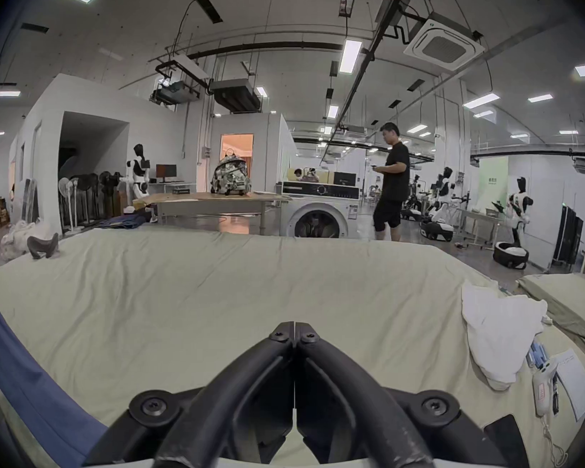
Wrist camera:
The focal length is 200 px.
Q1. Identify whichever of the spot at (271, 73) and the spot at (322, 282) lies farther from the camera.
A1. the spot at (271, 73)

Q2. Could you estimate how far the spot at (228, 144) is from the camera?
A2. 6.37 m

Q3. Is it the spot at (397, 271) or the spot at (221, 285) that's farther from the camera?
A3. the spot at (397, 271)

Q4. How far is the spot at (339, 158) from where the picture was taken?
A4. 7.60 m

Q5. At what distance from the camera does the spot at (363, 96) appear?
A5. 7.16 m

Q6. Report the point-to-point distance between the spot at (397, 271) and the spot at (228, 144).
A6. 7.06 m

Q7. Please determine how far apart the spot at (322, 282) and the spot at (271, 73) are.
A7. 8.33 m

